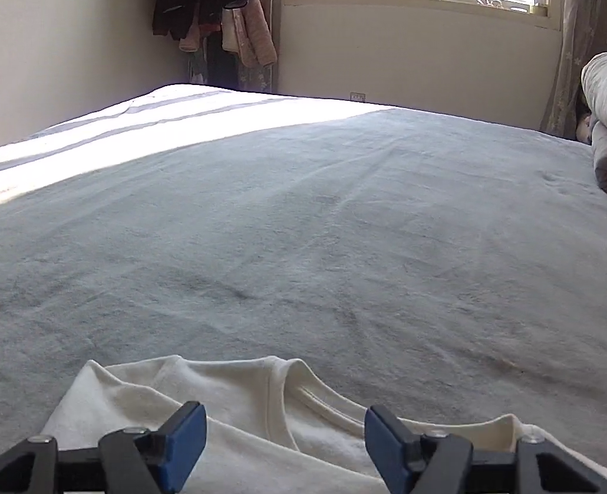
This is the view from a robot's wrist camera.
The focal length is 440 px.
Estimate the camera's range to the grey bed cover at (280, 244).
About 45.0 centimetres from the camera.
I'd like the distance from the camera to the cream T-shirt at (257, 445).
I'd say 21.4 centimetres.
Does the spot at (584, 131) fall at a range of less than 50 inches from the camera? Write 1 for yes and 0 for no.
0
